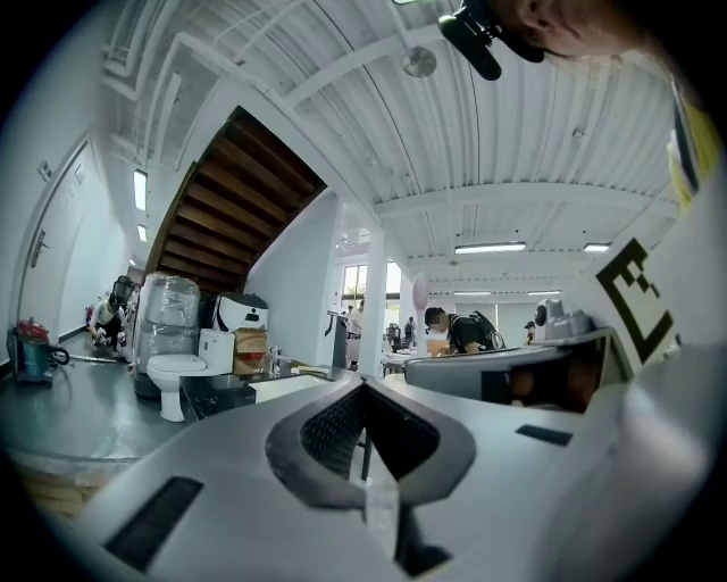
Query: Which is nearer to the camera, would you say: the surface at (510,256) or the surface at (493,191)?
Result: surface at (493,191)
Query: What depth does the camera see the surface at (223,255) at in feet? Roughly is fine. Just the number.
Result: 7
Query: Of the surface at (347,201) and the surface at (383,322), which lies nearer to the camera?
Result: surface at (347,201)
